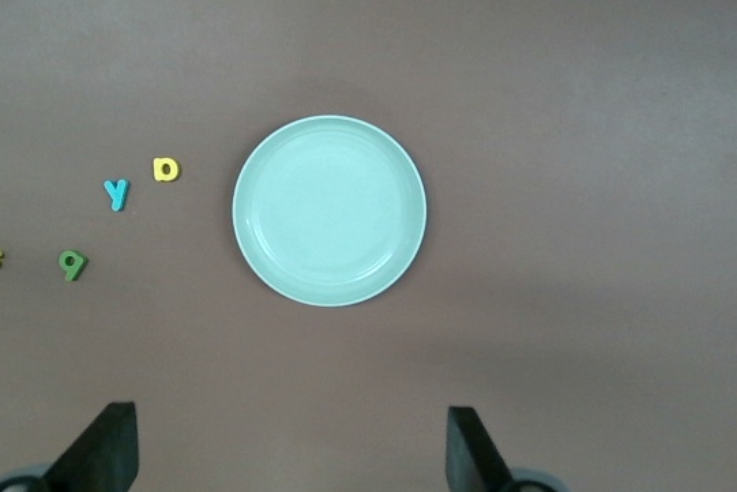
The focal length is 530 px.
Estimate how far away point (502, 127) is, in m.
0.548
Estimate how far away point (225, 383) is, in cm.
60.3
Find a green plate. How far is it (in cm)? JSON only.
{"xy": [328, 210], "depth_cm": 56.0}
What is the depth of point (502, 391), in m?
0.596
